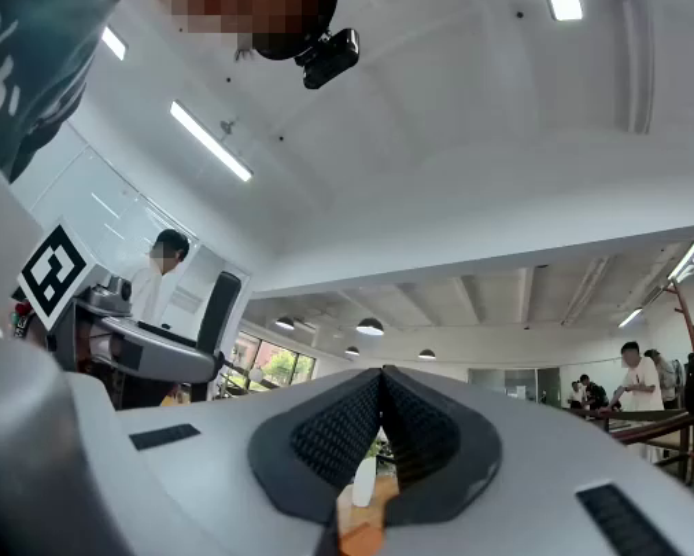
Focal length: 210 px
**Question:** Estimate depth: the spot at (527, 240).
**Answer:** 109 centimetres

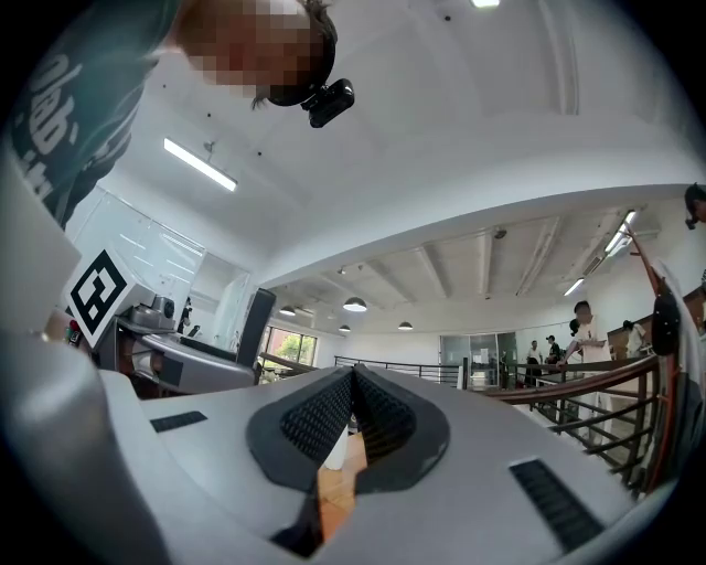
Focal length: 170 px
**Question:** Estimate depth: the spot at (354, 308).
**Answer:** 347 centimetres

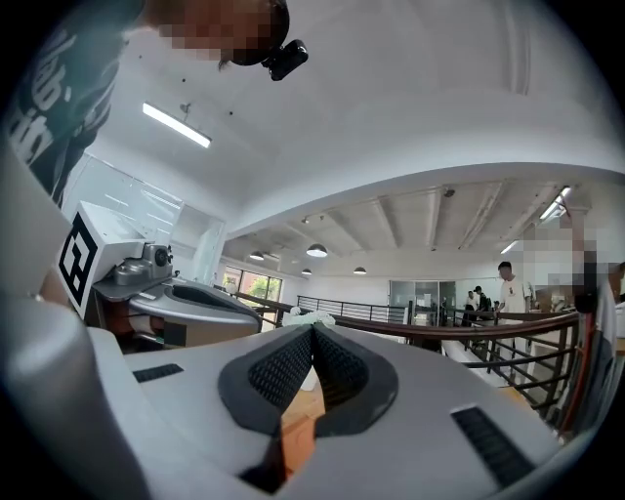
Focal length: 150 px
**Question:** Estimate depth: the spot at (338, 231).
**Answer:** 502 centimetres

